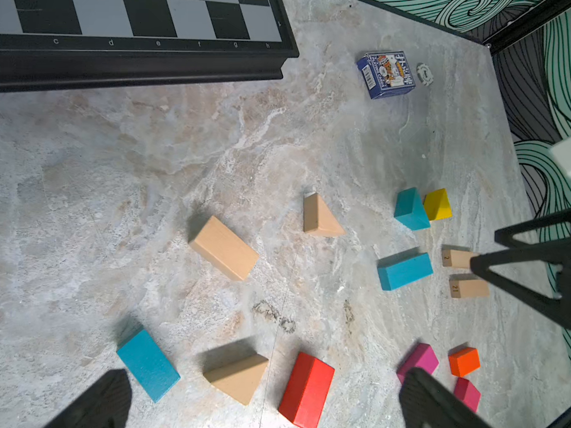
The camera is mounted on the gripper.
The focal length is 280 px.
Question: A person stands opposite the camera, facing it. Is 'reach right from the red block at pixel <305, 391>' the right advice for getting the pink cube at pixel <421, 358>?
Answer: no

Question: If you scanned the image starting at its right edge, which would you reach last, the pink cube at pixel <421, 358> or the red block at pixel <305, 391>?
Answer: the red block

